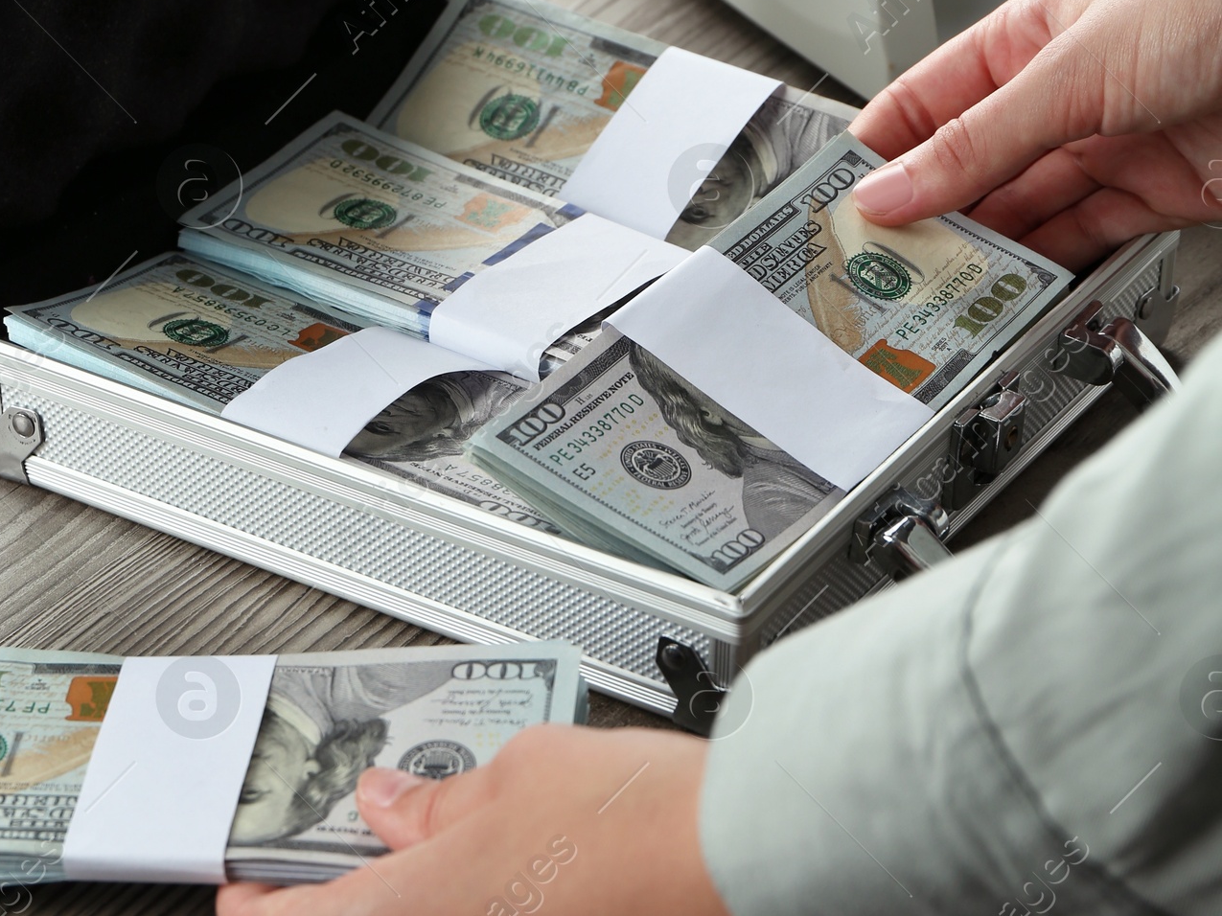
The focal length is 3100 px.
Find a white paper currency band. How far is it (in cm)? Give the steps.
Location: (772, 369)
Opposite edges: (646, 290), (891, 449)
Span in pixels = sqrt((891 - 646)^2 + (449 - 290)^2) = 292 px
Physical span ≈ 5.9 cm
Distance from the camera = focal length * physical span / span in pixels = 3100 * 5.9 / 292 = 62.6 cm
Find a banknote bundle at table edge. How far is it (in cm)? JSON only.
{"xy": [46, 716], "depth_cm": 58.4}
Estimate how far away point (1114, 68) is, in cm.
65.2
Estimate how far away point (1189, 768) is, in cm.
44.3
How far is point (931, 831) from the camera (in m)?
0.458
